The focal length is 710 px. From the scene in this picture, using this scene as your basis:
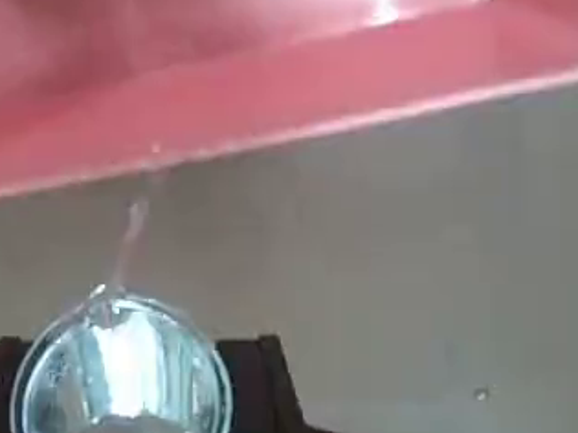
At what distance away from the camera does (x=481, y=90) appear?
0.259 m

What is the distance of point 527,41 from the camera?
0.287 metres

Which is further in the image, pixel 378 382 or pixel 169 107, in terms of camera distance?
pixel 378 382

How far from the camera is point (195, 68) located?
13.72 inches

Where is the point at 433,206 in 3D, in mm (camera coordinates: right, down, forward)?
(75, -6, 393)

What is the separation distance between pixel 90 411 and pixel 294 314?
11.66 inches

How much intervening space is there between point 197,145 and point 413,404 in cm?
25.7

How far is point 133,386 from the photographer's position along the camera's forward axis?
0.134 m

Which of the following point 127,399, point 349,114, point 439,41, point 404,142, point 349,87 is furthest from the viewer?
point 404,142

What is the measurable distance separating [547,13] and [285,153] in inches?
5.59

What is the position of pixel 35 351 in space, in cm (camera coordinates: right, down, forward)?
(-4.5, 2.4, 12.3)

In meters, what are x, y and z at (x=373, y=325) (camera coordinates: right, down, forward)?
(0.047, 0.062, 0.427)

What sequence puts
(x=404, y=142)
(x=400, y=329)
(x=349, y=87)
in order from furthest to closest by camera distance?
1. (x=400, y=329)
2. (x=404, y=142)
3. (x=349, y=87)

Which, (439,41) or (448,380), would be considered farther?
(448,380)

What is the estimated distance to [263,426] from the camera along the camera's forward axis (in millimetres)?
118

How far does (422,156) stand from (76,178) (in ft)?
0.616

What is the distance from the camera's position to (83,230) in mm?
394

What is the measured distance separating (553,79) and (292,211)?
168 mm

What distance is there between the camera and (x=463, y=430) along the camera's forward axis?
1.522 ft

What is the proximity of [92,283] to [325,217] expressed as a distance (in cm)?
14.1

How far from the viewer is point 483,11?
0.330m

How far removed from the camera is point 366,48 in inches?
12.78

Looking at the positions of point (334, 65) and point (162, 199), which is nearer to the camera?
point (334, 65)
